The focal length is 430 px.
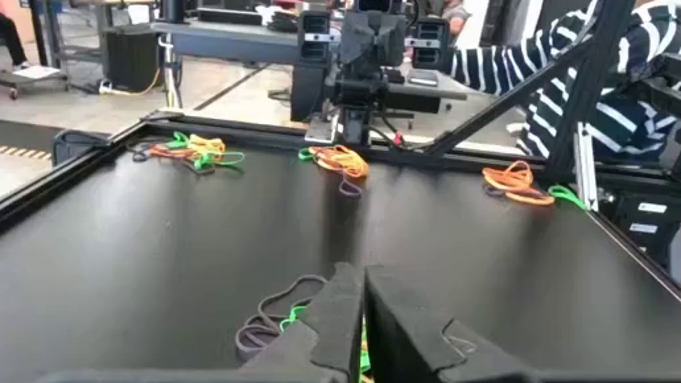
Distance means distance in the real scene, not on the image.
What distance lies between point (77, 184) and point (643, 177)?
0.872 metres

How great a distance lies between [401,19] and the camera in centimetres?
50.0

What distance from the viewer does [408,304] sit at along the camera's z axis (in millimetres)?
81

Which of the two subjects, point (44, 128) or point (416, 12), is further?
point (44, 128)

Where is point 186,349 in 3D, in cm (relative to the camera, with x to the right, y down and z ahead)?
(-11.2, 11.5, 30.2)

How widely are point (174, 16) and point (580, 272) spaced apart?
101.5 centimetres

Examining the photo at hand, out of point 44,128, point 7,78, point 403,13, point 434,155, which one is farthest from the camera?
point 7,78

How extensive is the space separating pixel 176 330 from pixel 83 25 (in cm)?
473.5

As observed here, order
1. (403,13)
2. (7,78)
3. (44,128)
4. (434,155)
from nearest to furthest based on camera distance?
(403,13) → (434,155) → (44,128) → (7,78)

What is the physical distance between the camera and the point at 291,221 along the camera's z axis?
48.8 centimetres

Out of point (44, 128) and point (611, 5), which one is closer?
point (611, 5)

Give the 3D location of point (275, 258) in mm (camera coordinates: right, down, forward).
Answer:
(-65, 66, 418)

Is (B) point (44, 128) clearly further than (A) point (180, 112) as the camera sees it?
Yes

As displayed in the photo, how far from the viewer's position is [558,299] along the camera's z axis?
1.343 feet

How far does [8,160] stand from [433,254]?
8.805ft

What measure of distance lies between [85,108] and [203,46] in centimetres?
265.4

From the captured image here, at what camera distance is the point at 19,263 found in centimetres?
36.5

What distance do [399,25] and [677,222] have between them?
62.9 centimetres

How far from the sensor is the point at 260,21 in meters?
1.242

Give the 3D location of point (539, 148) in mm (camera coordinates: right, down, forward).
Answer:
(364, -78, 801)

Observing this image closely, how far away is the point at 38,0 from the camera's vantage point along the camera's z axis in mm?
3458

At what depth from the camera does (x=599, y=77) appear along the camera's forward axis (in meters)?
0.661

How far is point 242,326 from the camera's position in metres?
0.329
